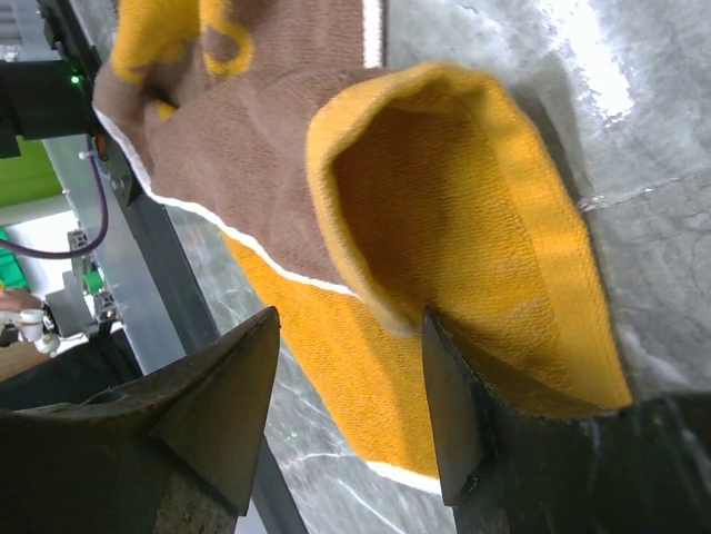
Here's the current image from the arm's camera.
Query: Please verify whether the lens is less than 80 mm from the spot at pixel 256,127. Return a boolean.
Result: false
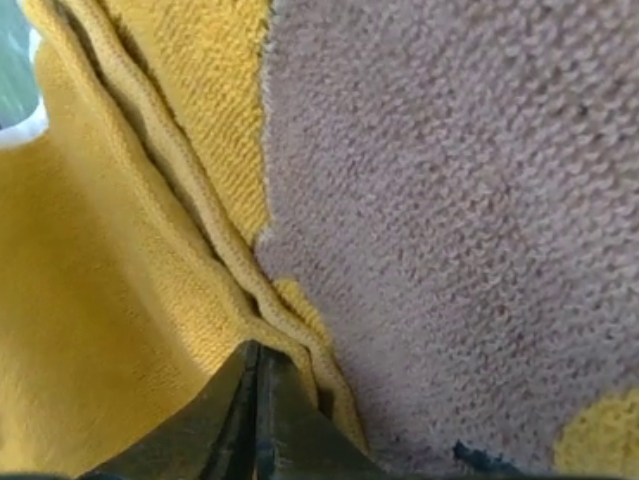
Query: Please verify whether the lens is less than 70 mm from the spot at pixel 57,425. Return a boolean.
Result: false
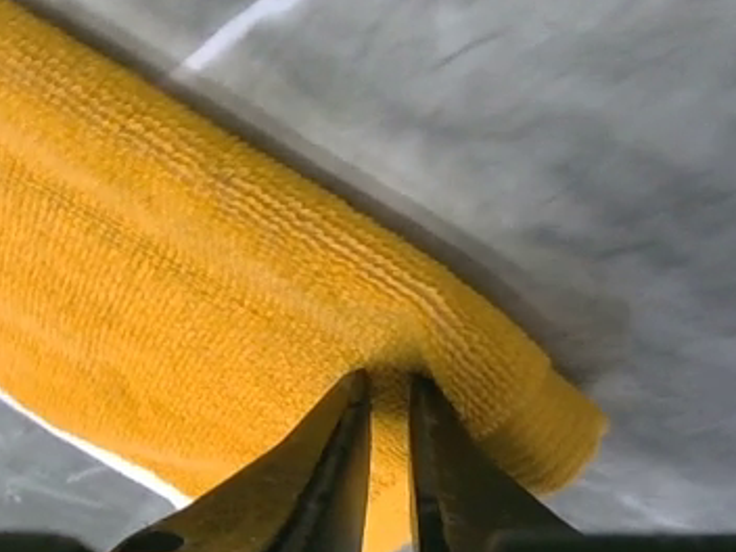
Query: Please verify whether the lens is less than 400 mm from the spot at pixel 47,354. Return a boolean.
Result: true
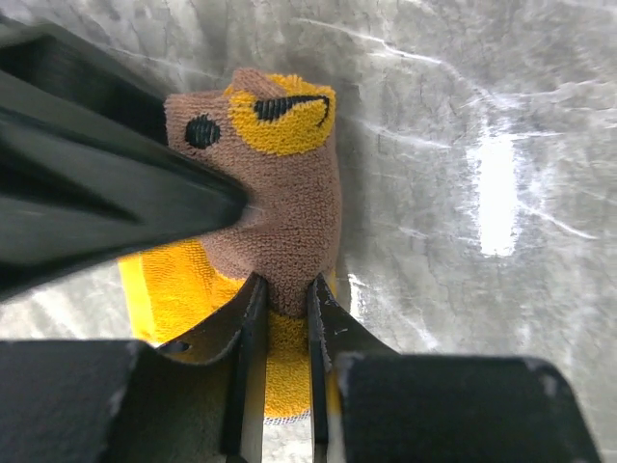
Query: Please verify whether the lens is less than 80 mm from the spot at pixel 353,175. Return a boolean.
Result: false
